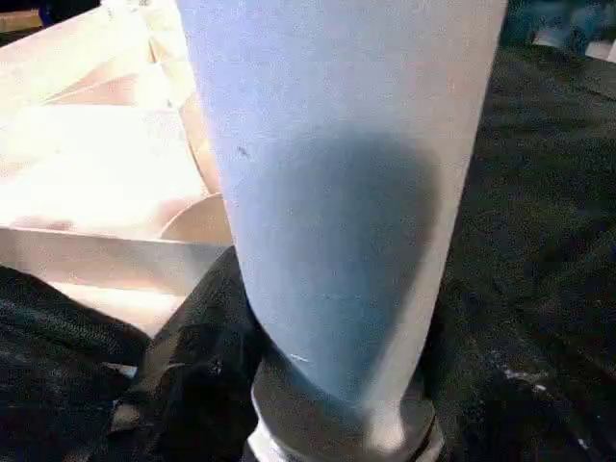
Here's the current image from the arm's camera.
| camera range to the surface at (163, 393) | 0.06 metres. |
